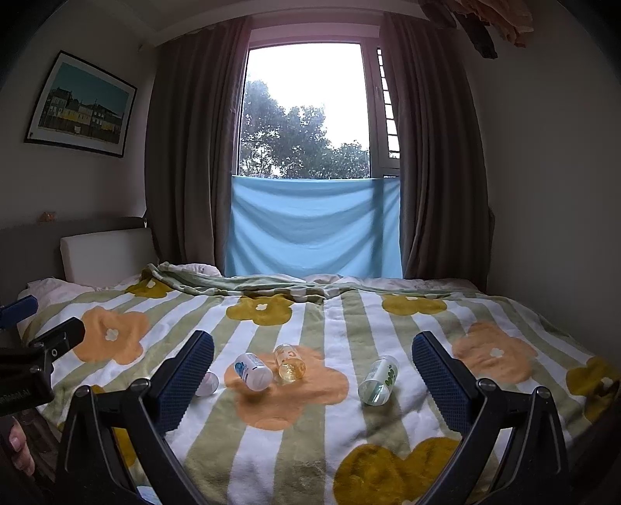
**Calculate the distance from the amber cup at [289, 364] to pixel [220, 305].**
Roughly 16.7 inches.

**Estimate, in the real 3D scene, the distance from the green-print cup at [379, 381] to the white cup at [253, 371].**
Estimated: 9.5 inches.

**What is the Euclidean distance between pixel [332, 285] and pixel [236, 99]?**
Estimated: 47.7 inches.

**Which lies at a shorter distance from the camera: the green-print cup at [379, 381] or the amber cup at [289, 364]?**
the green-print cup

**Is the distance from the camera to the white cup at [253, 371] smaller than the distance from the camera to pixel [272, 270]? Reply YES or NO.**
YES.

**How far does the camera sit from pixel [471, 134]?**
The camera is 40.7 inches from pixel [471, 134].

**Ranking pixel [220, 305] and pixel [236, 99] by distance from the camera, which comes out farther?**
Pixel [236, 99], I'd say.

**Along the viewing direction, how far away is pixel [421, 86]?**
About 39.5 inches.

